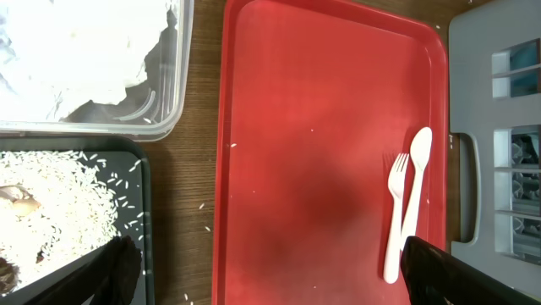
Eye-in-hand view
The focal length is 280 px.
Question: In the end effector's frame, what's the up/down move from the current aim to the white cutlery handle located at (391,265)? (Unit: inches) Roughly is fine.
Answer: down: 8

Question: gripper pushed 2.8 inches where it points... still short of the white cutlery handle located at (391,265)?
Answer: Yes

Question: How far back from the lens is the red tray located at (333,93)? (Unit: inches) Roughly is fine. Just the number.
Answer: 12

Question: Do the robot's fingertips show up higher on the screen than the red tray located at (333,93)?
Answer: No

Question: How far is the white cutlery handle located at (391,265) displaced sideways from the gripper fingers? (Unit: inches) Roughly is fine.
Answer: right: 6

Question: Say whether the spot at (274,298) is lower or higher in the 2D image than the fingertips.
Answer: Lower

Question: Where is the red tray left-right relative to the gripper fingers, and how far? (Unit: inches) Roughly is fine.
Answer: right: 3

